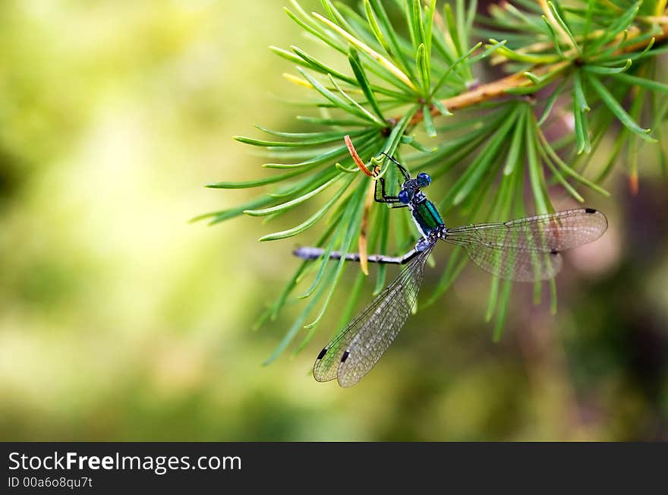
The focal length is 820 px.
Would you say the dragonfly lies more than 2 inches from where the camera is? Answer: Yes
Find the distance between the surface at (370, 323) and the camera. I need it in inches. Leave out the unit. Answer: 4.0
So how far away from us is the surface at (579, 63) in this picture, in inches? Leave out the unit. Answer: 3.7
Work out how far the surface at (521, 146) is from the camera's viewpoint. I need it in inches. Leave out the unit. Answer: 3.9
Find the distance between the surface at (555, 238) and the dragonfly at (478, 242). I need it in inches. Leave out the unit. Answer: 0.4
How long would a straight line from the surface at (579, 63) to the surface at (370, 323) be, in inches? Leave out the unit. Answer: 1.5
